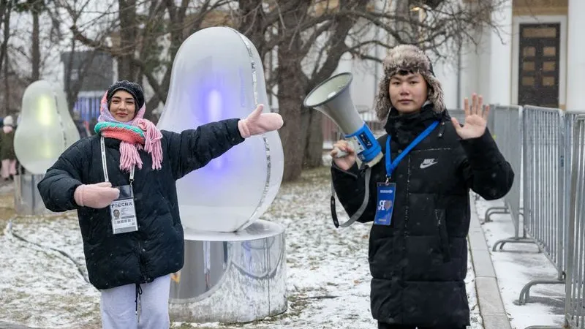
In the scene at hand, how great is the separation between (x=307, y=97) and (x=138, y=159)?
1.00 meters

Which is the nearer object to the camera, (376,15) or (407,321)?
(407,321)

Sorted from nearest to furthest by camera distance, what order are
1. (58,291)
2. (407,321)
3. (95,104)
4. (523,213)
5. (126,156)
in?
(407,321)
(126,156)
(58,291)
(523,213)
(95,104)

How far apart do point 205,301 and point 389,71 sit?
308cm

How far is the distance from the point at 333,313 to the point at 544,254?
2.93 m

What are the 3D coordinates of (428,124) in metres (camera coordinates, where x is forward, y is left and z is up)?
(3.62, -0.59, 0.17)

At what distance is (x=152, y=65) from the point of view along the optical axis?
23.8 metres

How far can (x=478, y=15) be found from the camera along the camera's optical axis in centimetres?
1529

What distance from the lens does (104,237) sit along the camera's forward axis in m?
4.29

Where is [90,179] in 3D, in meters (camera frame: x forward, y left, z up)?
(4.34, 1.06, -0.08)

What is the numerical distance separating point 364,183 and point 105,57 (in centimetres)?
3163

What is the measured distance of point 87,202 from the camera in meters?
3.99

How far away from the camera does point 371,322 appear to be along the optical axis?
619cm

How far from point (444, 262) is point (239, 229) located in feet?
10.6

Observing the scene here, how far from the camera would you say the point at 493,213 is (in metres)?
11.7

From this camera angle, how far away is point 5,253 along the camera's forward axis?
31.0ft

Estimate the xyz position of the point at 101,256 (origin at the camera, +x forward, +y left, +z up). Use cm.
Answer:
(430, 99, -48)

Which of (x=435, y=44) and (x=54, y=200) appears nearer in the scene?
(x=54, y=200)

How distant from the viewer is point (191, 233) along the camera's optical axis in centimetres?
652

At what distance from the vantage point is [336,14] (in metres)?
13.9

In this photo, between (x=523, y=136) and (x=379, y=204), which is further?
(x=523, y=136)

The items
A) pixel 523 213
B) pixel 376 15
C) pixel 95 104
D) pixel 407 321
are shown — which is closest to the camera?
pixel 407 321

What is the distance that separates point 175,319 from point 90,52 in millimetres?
17114
